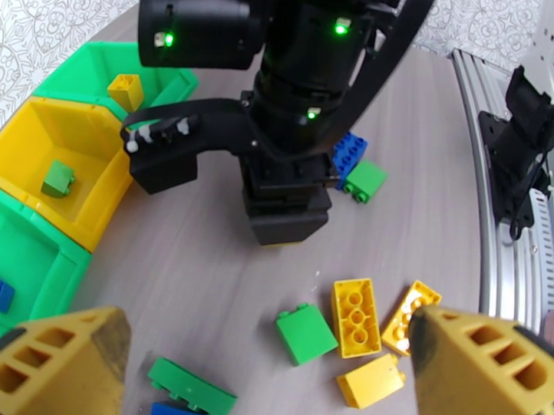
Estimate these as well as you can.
To set a block down between the yellow lego at 354,312 and the blue brick at 4,291 in the image, which side of the blue brick at 4,291 should it go on, right or left?
(a) right
(b) left
(a)
If this image were projected onto a thin translucent screen, which side of the yellow lego at 354,312 would the blue brick at 4,291 seem to be on, left or right, to someone standing beside the projector?
(a) left
(b) right
(a)
